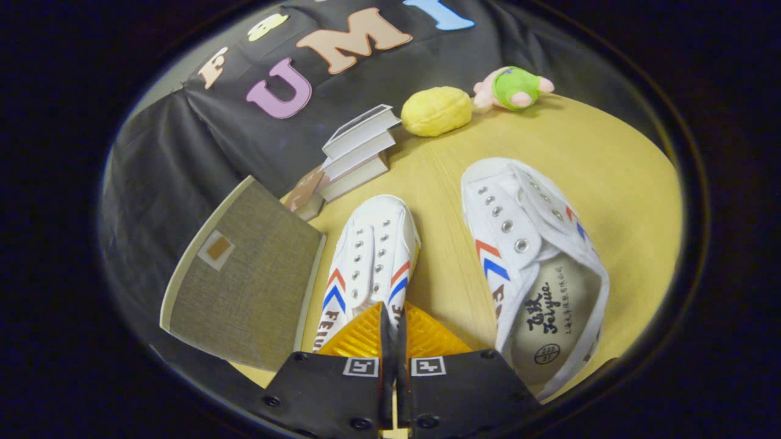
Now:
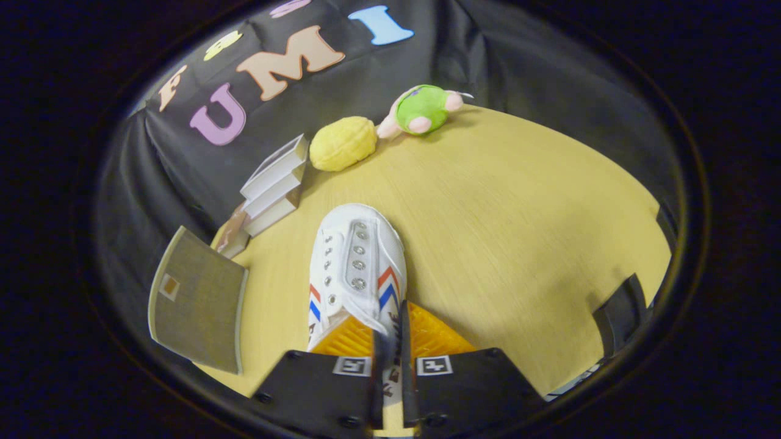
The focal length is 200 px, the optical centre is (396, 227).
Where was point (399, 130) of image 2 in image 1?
[494, 104]
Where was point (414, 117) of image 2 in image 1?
[516, 92]
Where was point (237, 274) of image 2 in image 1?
[313, 239]
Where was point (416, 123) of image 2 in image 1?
[518, 97]
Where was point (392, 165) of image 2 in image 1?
[500, 133]
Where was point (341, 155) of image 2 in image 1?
[442, 118]
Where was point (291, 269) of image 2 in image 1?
hidden
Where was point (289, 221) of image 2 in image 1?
[380, 183]
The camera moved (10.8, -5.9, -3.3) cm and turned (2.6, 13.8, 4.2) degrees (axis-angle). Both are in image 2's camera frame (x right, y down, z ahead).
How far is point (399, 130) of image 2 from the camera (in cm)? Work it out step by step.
Match in image 1: (494, 104)
Lens distortion: too large to triangulate
Depth ≈ 41.4 cm
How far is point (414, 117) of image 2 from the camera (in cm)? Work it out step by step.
Match in image 1: (516, 92)
Lens distortion: too large to triangulate
Depth ≈ 33.9 cm
